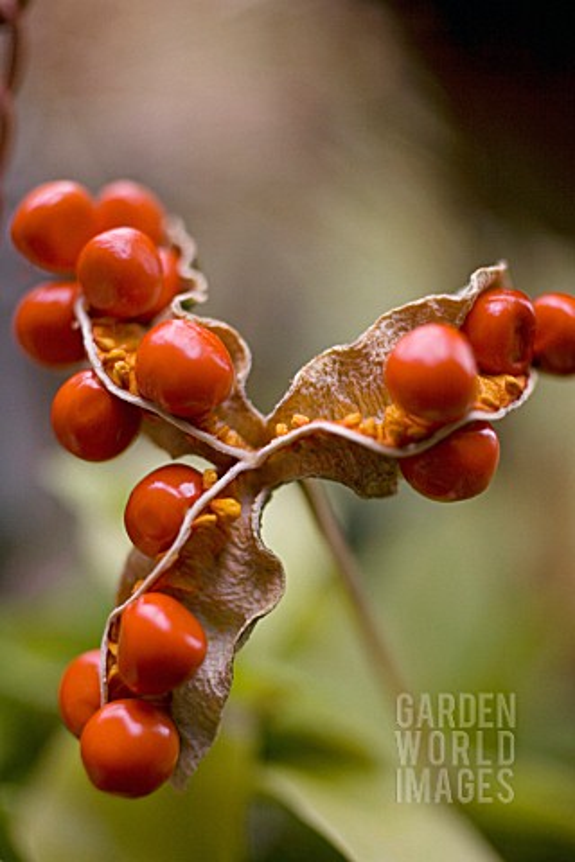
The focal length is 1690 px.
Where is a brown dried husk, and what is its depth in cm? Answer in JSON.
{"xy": [272, 462], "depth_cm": 14.5}
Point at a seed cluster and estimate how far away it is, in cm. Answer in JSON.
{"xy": [105, 428], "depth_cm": 14.6}
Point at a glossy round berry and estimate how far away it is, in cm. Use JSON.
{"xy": [432, 372], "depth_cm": 13.2}
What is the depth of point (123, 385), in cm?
14.6
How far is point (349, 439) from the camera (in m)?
0.139
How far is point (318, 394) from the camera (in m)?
0.144
